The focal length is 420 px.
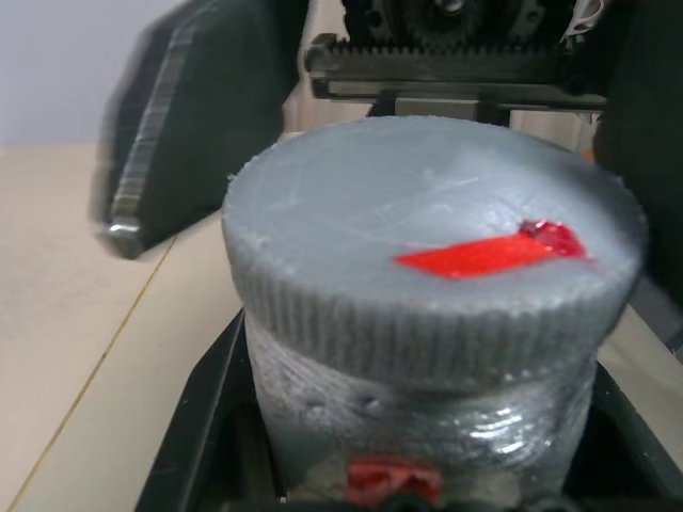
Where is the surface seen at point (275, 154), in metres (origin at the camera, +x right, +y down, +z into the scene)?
(-0.010, -0.015, 0.061)

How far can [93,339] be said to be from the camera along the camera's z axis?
0.323 metres

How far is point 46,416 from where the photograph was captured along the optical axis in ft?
0.883

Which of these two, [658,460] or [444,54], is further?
[444,54]

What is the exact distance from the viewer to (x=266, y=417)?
6.3 cm

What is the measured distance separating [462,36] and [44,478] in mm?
299

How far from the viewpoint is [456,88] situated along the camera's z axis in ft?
0.306

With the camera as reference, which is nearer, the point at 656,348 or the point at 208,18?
the point at 208,18

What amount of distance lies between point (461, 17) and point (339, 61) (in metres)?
0.028

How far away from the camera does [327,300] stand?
0.169 ft

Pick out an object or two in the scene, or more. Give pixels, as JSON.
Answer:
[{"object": "jar", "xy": [427, 427]}, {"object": "red arrow", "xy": [486, 254]}]

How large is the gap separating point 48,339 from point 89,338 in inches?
1.31

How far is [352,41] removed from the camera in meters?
0.097

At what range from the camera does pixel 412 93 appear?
3.91 inches

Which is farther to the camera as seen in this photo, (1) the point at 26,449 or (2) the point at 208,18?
(1) the point at 26,449

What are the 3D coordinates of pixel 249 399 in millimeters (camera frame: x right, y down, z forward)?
(-14, 22, 64)

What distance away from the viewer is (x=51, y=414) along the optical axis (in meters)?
0.270
